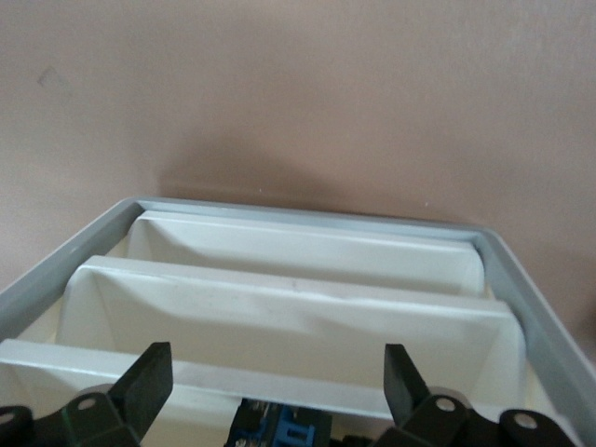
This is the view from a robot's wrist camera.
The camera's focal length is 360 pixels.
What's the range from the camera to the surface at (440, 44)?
approximately 0.214 m
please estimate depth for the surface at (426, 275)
approximately 0.260 m
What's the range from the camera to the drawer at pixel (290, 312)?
approximately 0.206 m
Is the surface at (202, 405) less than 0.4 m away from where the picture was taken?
yes
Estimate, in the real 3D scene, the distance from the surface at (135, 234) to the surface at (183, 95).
approximately 0.107 m
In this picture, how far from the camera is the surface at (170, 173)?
approximately 0.286 m
